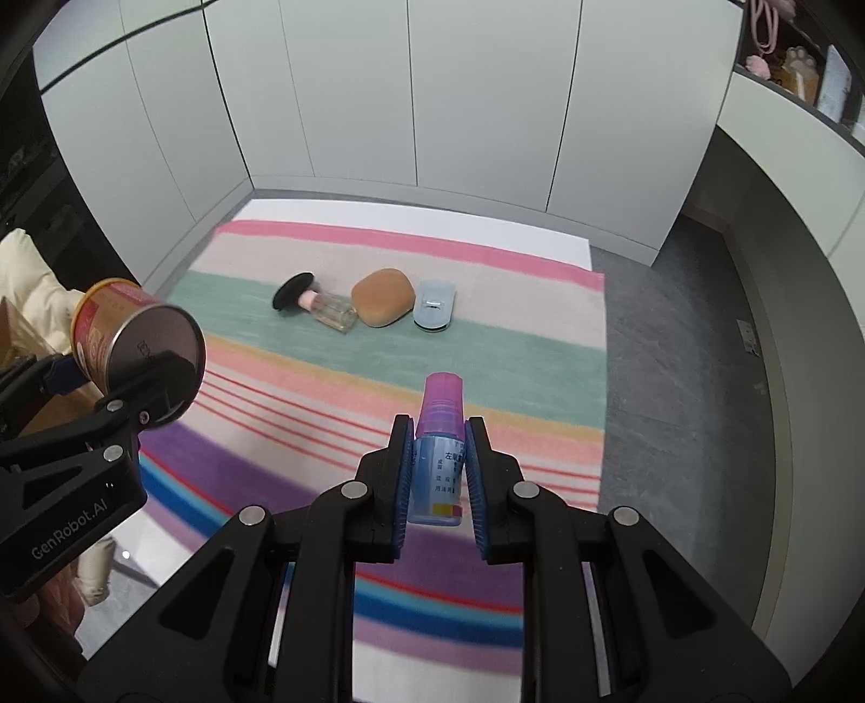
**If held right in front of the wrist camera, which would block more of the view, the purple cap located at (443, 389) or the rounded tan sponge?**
The rounded tan sponge.

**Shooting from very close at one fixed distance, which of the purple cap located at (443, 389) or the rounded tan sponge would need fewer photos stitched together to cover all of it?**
The purple cap.

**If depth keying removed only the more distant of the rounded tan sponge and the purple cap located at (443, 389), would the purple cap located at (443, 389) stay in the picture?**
Yes.

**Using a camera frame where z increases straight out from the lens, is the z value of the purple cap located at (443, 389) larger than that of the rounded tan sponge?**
No.

